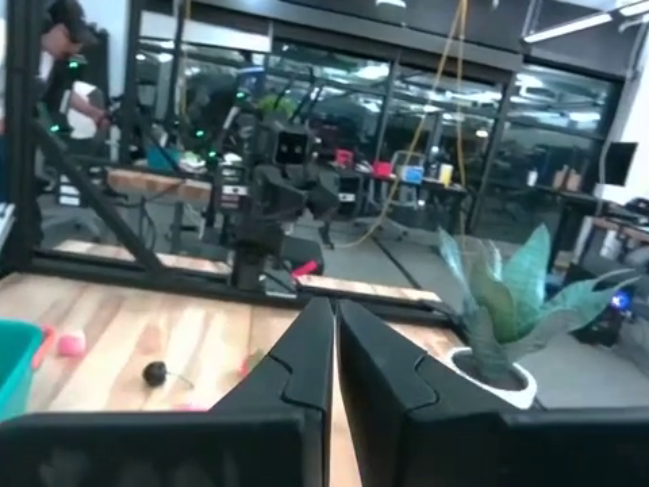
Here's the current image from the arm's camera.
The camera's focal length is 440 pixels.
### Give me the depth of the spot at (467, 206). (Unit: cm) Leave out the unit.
478

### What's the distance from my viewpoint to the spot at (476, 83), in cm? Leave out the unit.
458

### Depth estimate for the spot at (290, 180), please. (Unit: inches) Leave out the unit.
21

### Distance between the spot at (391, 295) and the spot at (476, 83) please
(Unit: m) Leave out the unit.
4.36

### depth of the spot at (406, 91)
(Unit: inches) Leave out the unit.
180

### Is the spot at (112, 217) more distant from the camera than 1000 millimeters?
no

